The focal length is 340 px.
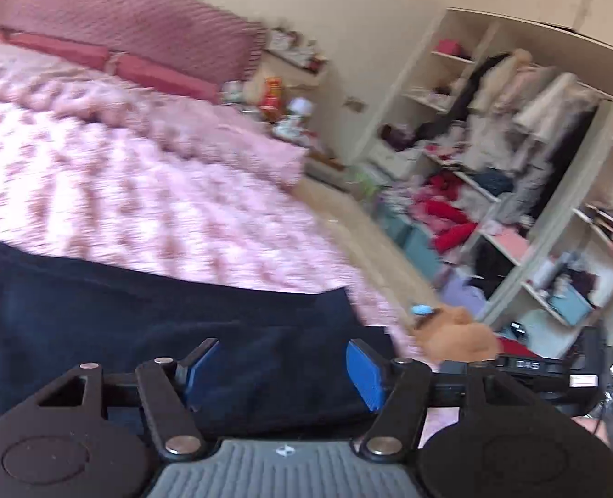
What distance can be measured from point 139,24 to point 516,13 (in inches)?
91.13

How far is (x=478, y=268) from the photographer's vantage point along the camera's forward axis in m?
1.752

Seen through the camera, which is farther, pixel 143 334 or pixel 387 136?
pixel 387 136

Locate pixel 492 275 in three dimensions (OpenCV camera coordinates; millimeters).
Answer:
(1011, 133, 1672)

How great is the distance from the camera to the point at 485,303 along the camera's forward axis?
5.382 feet

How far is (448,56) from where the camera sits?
85.30 inches

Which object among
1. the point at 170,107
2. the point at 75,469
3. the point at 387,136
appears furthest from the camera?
the point at 387,136

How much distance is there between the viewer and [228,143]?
2.810ft

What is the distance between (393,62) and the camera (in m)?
2.326

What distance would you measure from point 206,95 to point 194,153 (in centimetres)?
95.4

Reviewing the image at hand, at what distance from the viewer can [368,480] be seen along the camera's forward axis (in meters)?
0.050

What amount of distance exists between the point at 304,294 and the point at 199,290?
0.137 metres

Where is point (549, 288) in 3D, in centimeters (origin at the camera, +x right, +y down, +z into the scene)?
(131.5, 19.3, 151.0)

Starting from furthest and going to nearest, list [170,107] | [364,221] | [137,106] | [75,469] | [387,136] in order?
[387,136]
[364,221]
[170,107]
[137,106]
[75,469]

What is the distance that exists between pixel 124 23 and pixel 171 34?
0.914 feet

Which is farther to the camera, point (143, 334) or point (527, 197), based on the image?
point (527, 197)

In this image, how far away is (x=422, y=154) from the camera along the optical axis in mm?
2296

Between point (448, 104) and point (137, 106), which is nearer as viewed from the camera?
point (137, 106)

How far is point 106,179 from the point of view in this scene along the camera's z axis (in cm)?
44.4

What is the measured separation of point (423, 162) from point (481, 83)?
2.384 feet

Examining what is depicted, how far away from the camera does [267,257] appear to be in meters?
0.466

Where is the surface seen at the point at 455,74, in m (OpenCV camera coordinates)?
(1.238, -1.444, 2.392)

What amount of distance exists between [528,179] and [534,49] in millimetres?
1045
